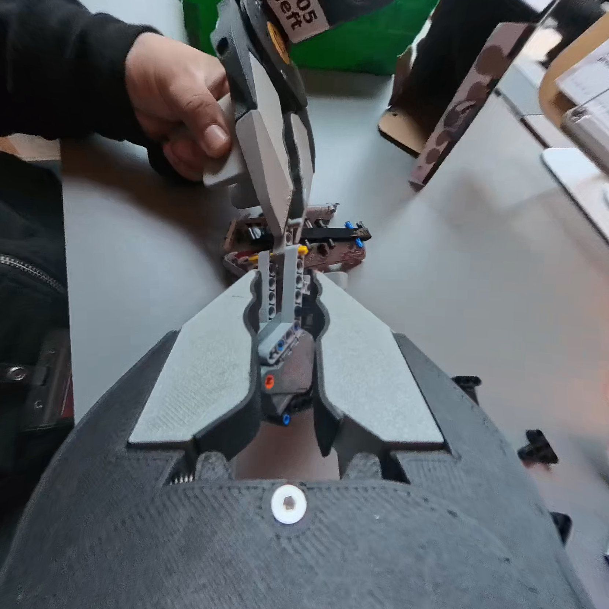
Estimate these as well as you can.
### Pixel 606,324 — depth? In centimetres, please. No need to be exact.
Roughly 31 centimetres.

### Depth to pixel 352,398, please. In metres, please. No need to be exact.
About 0.07 metres from the camera.

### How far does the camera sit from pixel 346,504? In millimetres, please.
51 millimetres, roughly.

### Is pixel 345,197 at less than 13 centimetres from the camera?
No

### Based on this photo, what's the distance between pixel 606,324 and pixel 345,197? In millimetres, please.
Best guess: 284 millimetres.

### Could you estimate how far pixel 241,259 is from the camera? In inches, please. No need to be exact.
Somewhere near 8 inches.

